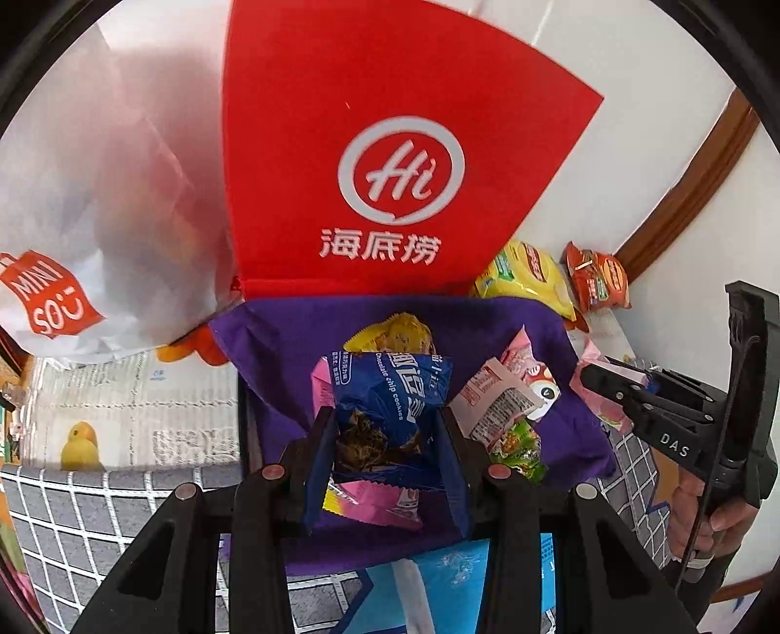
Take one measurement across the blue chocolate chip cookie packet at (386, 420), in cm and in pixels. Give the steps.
Physical span ≈ 5.3 cm
Endpoints: (382, 482), (391, 352)
Apparent span = sqrt((391 - 382)^2 + (482 - 352)^2) = 130 px
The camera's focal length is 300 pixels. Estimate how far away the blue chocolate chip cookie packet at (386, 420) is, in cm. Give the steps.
Distance = focal length * physical span / apparent span = 300 * 5.3 / 130 = 12.2 cm
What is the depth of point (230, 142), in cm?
12.3
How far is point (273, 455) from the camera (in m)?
0.194
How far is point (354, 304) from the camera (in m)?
0.260
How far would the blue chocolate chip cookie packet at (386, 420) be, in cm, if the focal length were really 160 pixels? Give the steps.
Distance = focal length * physical span / apparent span = 160 * 5.3 / 130 = 6.5 cm
